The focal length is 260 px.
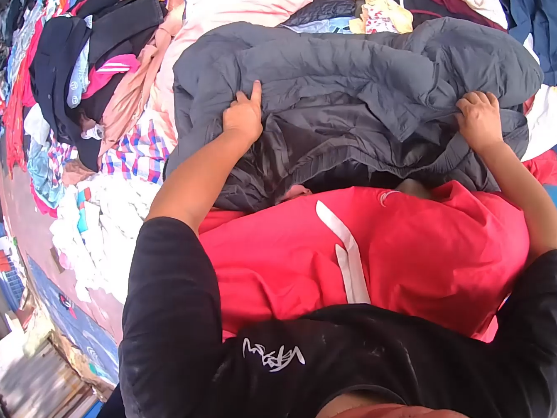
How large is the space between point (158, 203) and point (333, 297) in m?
0.325

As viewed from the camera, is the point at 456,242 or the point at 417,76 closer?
the point at 456,242

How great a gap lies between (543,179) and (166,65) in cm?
136.2

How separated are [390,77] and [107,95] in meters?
0.977

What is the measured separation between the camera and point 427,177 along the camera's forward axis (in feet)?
1.577

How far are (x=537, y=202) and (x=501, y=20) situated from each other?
18.38 inches

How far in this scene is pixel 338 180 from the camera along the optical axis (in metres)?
0.644

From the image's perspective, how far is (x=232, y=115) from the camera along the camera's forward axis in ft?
1.693

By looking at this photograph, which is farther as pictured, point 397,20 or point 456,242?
point 397,20

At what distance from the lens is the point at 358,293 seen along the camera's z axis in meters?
0.422

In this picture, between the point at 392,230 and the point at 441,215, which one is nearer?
the point at 441,215

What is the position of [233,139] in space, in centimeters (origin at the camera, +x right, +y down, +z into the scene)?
(-8.9, -13.0, 47.0)

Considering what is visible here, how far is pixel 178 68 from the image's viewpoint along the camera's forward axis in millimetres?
576

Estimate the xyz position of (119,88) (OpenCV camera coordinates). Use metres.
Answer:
(-0.619, -0.422, 0.746)

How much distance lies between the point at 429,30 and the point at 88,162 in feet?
4.870

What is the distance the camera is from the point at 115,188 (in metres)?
1.029

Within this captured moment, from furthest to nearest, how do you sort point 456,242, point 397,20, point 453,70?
point 397,20 > point 453,70 > point 456,242

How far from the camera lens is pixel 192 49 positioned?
0.552 m

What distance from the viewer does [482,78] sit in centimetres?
35.9

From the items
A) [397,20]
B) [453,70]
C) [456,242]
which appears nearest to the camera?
[456,242]

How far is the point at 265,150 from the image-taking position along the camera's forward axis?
1.950ft

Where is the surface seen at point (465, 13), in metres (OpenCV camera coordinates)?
(0.454, -0.495, 0.365)

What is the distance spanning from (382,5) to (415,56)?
0.713 feet
